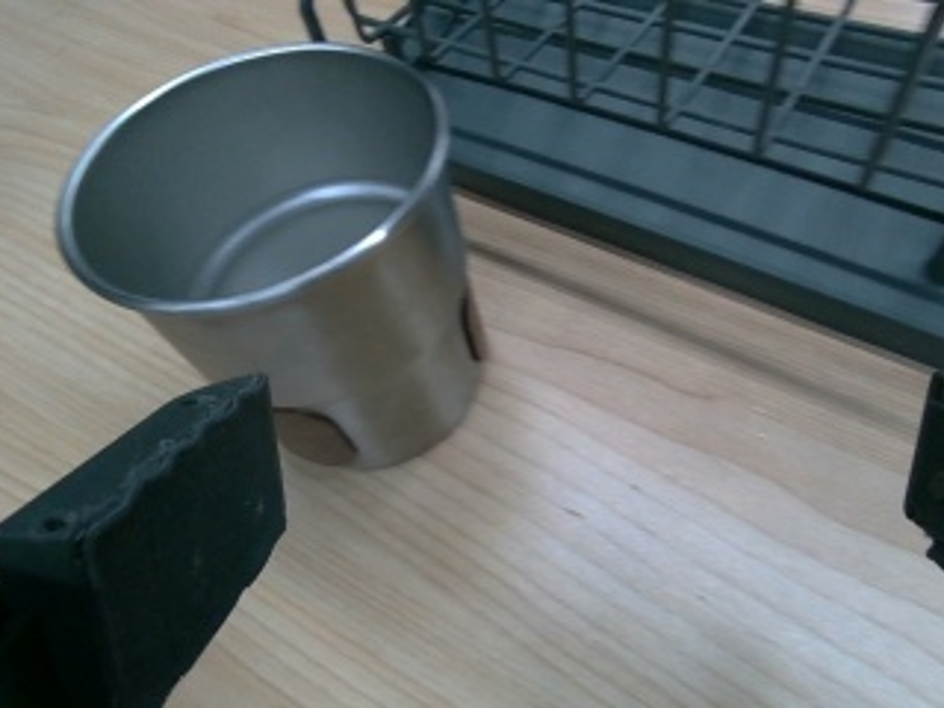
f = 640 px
1. Hit the rack seen at (877, 169) sideways toward the nearest side edge of the frame. Which way is that, left or right?
right
2. Compared with the left side of the image, does the right side show more or less of the shiny steel cup?
less
